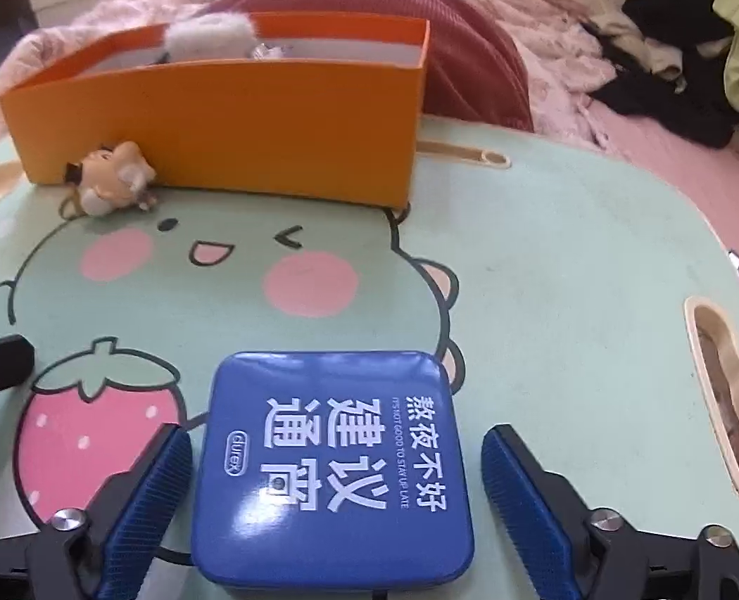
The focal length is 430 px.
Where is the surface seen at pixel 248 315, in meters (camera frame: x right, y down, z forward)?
(-0.043, 0.005, 0.151)

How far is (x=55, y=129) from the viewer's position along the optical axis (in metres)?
0.176

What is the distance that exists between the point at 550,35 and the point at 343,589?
96.4cm

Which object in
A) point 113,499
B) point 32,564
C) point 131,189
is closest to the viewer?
point 32,564

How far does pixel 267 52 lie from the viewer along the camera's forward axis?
24.3 centimetres

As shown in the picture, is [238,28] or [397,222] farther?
[238,28]

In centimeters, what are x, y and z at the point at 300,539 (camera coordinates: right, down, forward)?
(-1.4, 5.1, 8.1)

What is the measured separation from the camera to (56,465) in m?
0.103

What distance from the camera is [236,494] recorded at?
0.087 meters

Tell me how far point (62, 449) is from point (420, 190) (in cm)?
19.1

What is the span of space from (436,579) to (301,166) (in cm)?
16.4

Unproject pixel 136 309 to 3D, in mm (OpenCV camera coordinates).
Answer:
(-88, 3, 149)

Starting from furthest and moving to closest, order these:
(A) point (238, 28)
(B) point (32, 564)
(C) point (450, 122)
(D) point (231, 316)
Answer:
(C) point (450, 122)
(A) point (238, 28)
(D) point (231, 316)
(B) point (32, 564)

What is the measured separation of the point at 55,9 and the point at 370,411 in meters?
1.622

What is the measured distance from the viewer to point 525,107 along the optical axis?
0.286 metres

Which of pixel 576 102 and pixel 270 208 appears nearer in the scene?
pixel 270 208

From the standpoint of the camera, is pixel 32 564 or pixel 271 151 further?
pixel 271 151

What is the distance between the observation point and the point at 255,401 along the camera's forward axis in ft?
0.344

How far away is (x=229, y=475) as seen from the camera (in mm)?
90

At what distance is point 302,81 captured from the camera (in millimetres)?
152

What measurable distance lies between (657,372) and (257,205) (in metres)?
0.189

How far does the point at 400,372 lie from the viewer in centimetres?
11.4

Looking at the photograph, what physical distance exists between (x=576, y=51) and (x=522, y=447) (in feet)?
2.976
